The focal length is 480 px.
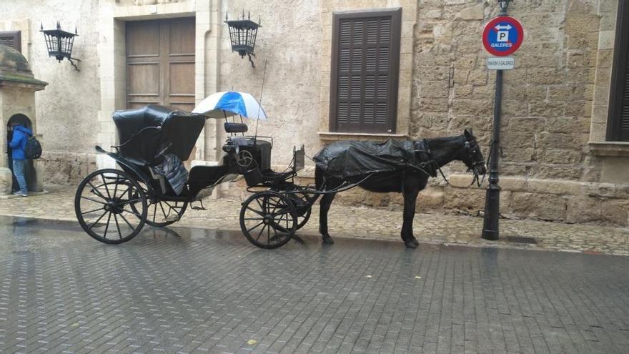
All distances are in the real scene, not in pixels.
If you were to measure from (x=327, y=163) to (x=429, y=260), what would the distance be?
180cm

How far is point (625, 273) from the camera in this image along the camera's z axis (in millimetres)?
5559

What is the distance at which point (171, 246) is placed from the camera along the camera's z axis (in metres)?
6.40

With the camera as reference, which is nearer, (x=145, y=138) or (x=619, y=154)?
(x=145, y=138)

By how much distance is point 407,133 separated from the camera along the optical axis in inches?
374

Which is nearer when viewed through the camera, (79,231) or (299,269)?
(299,269)

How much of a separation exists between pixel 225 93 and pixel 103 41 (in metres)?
6.57

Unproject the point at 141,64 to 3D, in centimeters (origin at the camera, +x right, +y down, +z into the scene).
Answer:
(-419, -273, 1176)

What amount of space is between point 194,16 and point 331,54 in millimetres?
3532

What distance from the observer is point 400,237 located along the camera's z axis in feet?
23.8

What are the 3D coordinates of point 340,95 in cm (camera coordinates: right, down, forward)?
(53, -166, 988)

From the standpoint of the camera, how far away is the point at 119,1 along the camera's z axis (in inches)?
448

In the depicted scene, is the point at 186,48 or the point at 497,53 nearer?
the point at 497,53

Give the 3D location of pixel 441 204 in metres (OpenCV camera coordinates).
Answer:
(2.47, 0.54, 9.43)

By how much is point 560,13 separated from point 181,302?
8093mm

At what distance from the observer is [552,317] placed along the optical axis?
4086 mm

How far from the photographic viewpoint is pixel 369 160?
6344 millimetres

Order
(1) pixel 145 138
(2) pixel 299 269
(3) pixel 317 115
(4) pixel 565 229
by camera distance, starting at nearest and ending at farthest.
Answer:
(2) pixel 299 269 < (1) pixel 145 138 < (4) pixel 565 229 < (3) pixel 317 115

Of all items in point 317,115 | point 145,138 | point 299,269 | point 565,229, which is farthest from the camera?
point 317,115

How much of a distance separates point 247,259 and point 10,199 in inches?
271

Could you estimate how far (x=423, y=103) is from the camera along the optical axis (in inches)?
372

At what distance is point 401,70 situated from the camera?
9430 millimetres

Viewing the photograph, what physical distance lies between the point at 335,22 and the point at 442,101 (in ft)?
8.76
